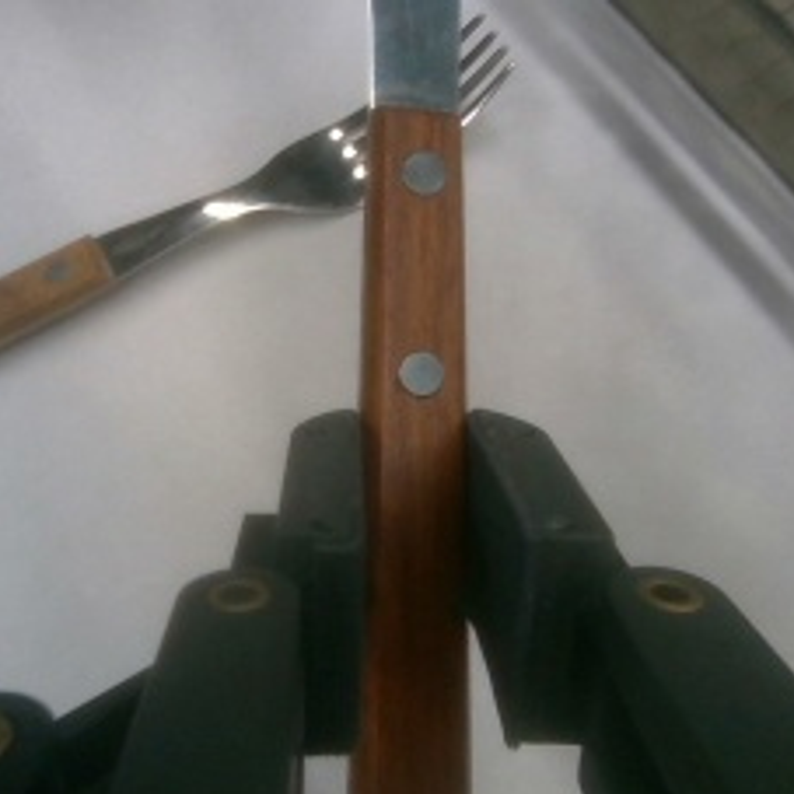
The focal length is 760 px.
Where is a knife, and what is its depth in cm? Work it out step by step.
Pixel: (410, 760)
Opposite edges: (365, 417), (463, 417)
Size in the image = 463 - 365 = 98 px
True size ≈ 1.1 cm
Distance from the camera = focal length × true size / size in the image = 760 × 1.1 / 98 = 8.5 cm
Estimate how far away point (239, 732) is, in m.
0.051
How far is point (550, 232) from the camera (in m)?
0.180
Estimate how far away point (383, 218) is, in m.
0.088
